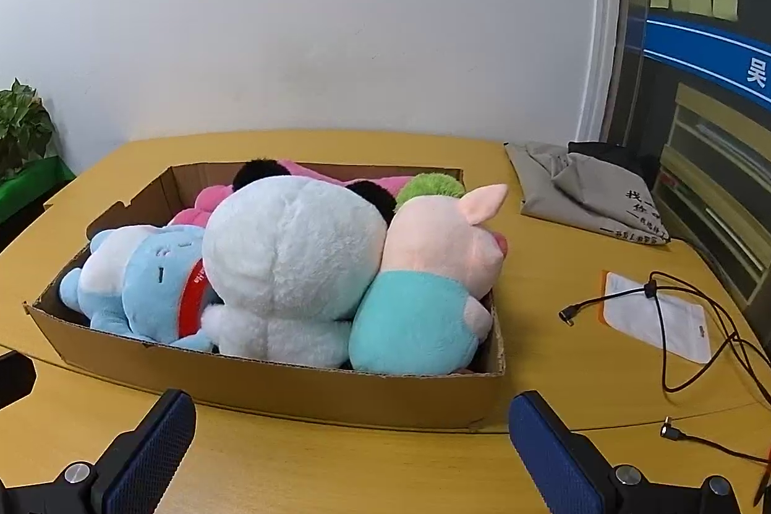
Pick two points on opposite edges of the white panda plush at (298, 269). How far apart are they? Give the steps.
True size ≈ 13.8 cm
Edge pixels: (202, 249), (368, 284)
Apparent size = √((368 - 202)² + (284 - 249)²) = 170 px
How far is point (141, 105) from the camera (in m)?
0.90
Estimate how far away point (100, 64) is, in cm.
81.2
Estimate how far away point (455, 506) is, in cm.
25.0
